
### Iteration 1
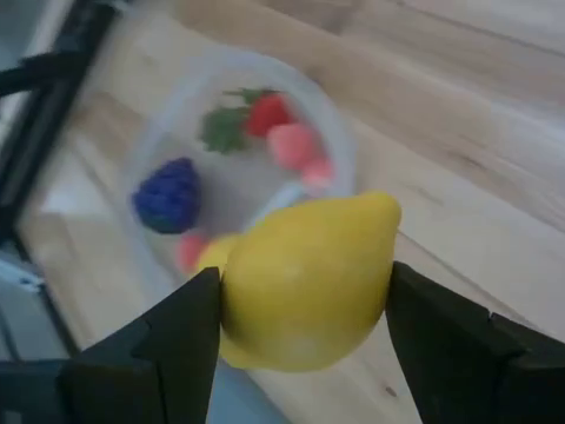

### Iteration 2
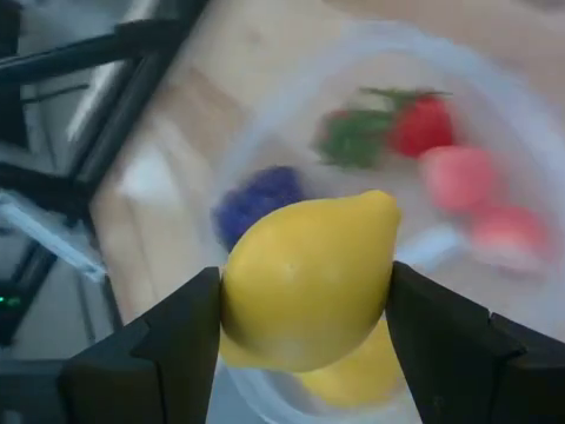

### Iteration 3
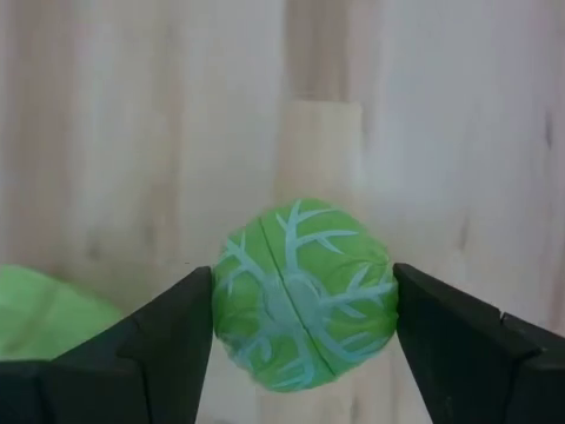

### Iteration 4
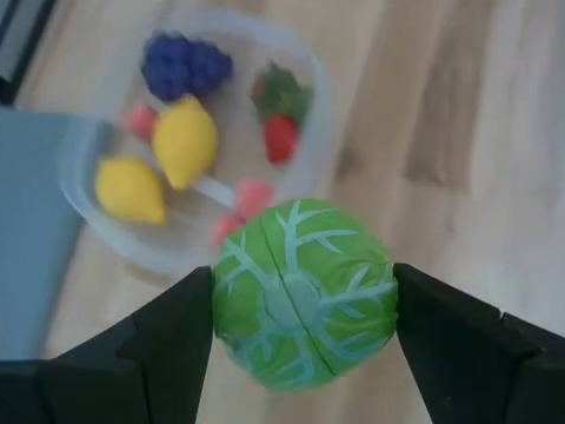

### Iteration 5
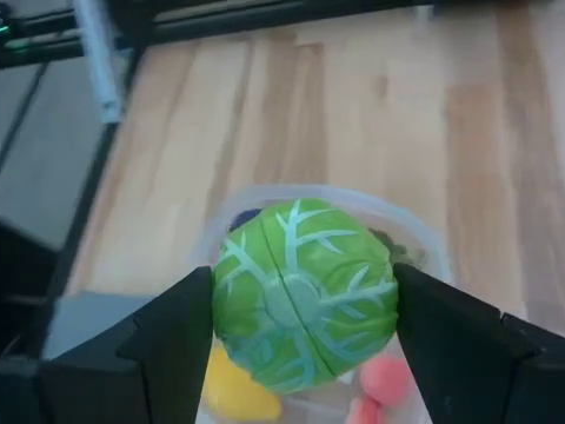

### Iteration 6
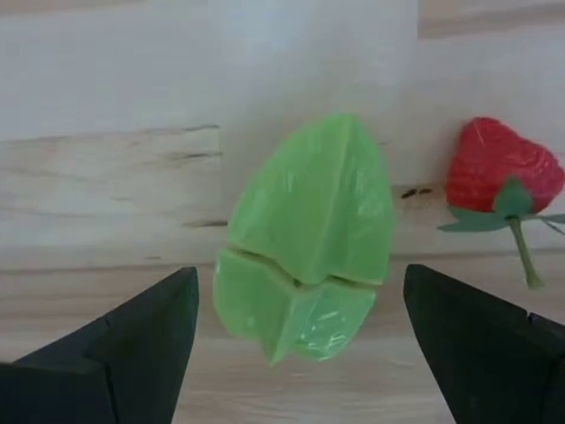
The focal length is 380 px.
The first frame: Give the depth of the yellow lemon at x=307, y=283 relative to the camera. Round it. Roughly 9cm
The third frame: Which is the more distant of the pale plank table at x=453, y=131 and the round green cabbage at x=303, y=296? The pale plank table
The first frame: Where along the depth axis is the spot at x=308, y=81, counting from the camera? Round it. Roughly 28cm
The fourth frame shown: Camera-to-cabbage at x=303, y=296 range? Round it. Roughly 9cm
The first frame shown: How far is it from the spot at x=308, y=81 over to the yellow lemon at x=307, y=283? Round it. Roughly 22cm
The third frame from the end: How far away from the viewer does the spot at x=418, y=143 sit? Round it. Roughly 25cm
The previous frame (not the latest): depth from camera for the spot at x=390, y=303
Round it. Roughly 9cm
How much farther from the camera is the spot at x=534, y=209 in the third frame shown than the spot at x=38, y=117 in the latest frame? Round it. 3cm
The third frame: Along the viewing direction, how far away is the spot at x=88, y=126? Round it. Roughly 17cm
